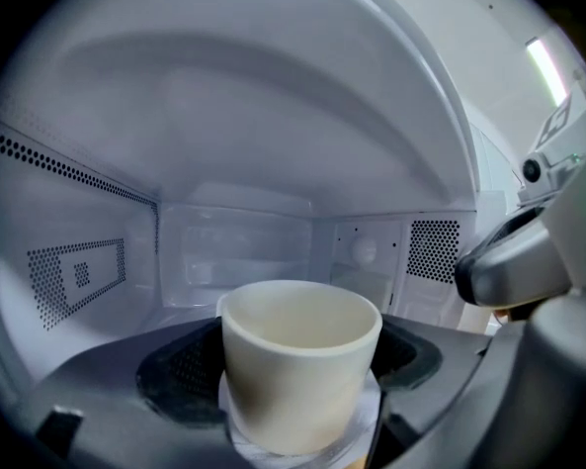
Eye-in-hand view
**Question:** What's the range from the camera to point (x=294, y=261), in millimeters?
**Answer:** 302

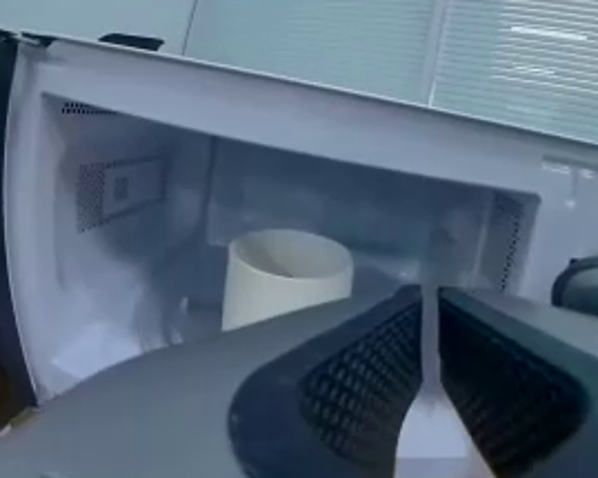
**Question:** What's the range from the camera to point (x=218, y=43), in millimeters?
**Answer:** 1283

